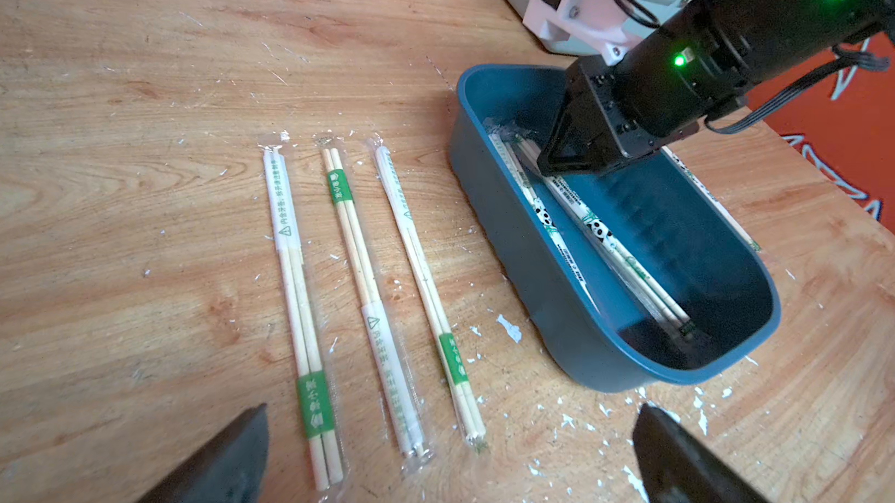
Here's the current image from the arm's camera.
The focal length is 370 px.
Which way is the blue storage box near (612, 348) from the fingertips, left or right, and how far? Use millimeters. Just about 79 mm right.
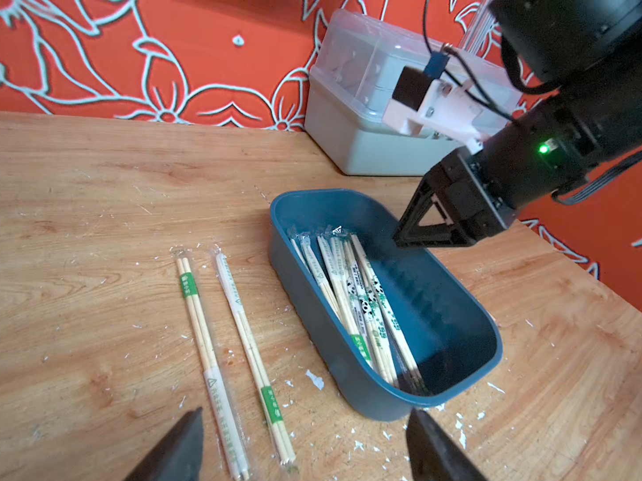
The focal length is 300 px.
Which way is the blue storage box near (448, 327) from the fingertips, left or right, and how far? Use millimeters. Just about 158 mm right.
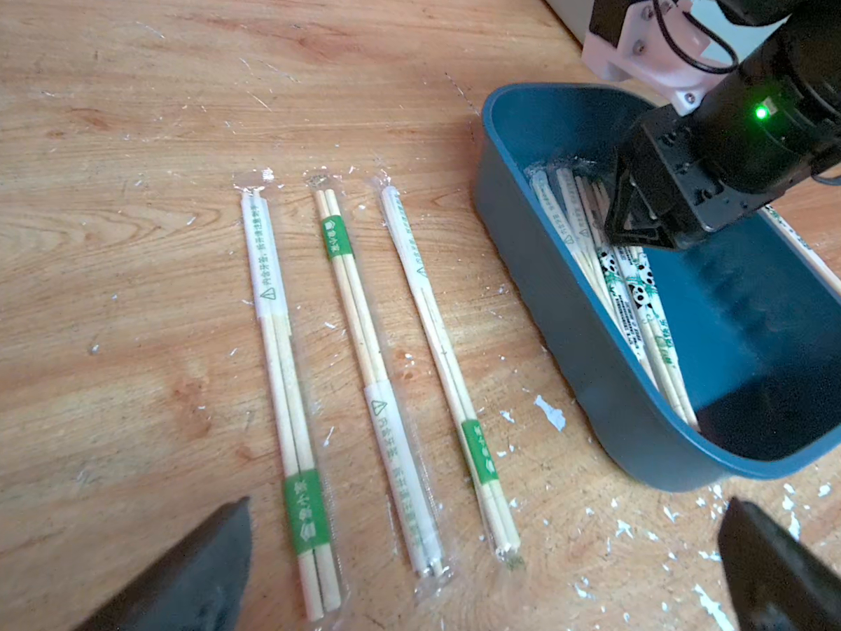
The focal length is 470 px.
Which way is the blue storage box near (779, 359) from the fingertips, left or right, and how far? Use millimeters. Just about 188 mm right.
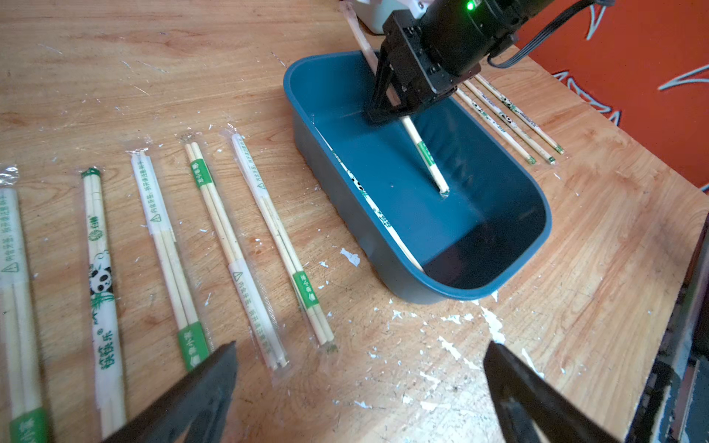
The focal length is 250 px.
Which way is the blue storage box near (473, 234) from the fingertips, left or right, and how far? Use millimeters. Just about 121 mm right.
